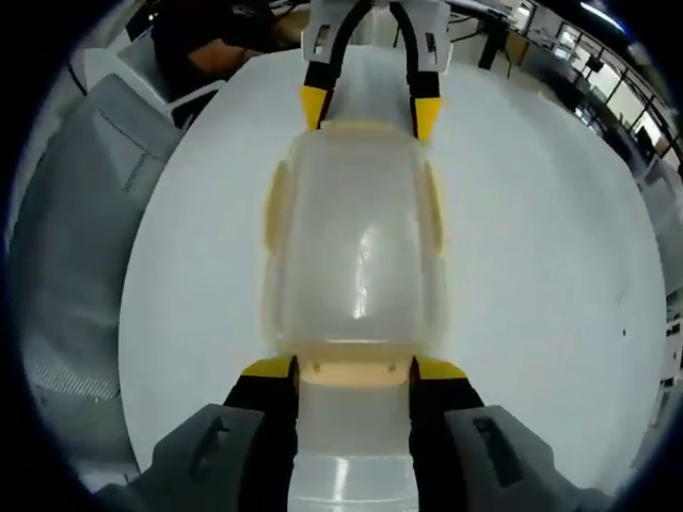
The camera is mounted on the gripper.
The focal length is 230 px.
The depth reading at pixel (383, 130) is 7in.
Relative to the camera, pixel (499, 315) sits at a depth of 5in.
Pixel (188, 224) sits 6in from the camera.
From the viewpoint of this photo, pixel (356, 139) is 7in away.
